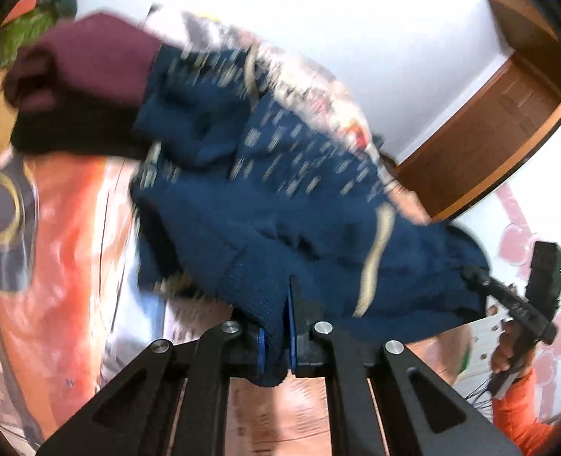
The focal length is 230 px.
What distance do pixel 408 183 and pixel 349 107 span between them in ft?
5.42

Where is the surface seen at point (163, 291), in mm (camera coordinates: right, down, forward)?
(-88, 49, 154)

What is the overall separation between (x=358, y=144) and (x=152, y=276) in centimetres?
63.2

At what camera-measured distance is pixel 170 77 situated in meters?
0.15

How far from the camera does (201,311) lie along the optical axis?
0.16m

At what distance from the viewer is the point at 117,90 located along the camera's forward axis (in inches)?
5.53

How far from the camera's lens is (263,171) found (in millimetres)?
214

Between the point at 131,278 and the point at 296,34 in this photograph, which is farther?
the point at 296,34

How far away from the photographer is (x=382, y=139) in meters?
1.57

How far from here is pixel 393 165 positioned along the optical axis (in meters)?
2.16

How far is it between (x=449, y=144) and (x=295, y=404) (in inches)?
90.04

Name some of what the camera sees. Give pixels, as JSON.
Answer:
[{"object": "maroon garment", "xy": [87, 56]}, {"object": "large navy knit garment", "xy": [278, 216]}, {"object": "orange sleeve", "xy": [516, 429]}]

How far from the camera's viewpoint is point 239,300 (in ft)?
0.29

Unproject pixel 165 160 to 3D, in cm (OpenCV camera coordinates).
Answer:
(-9.7, -5.7, 17.0)

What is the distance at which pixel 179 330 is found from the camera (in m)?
0.15

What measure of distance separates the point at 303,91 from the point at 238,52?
1.301 feet

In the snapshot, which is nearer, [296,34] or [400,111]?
[296,34]

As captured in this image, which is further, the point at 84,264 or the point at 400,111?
the point at 400,111
